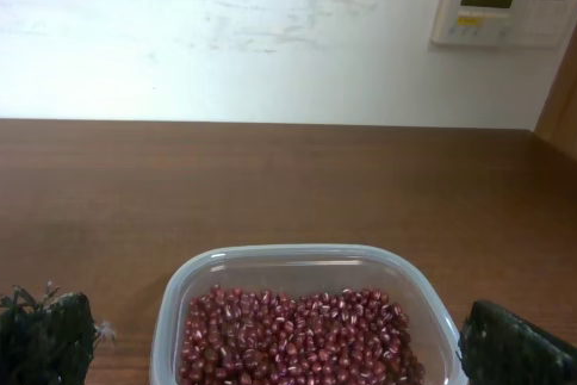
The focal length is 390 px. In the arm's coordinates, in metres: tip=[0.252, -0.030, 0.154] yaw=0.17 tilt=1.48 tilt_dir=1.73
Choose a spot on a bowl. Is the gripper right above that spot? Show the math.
Bowl: at (301, 269)
Going straight down, the gripper lands: below the image
Offset right in the image ≈ 0.018 m
Offset up in the image ≈ 0.129 m
Image right, in the arm's axes = (cos(yaw), sin(yaw)) = (cos(0.17), sin(0.17)) = (0.986, 0.169)
Image up, in the arm's axes = (-sin(yaw), cos(yaw)) = (-0.169, 0.986)
Move = offset right × image right + offset up × image up = 0.018 × (0.986, 0.169) + 0.129 × (-0.169, 0.986) = (-0.004, 0.130) m
Target = tip + move = (0.252, -0.030) + (-0.004, 0.130) = (0.248, 0.100) m
Distance to move = √((-0.004)² + 0.130²) = 0.130 m
Lined up (within 0.02 m)? 0.130 ≥ 0.02, so no
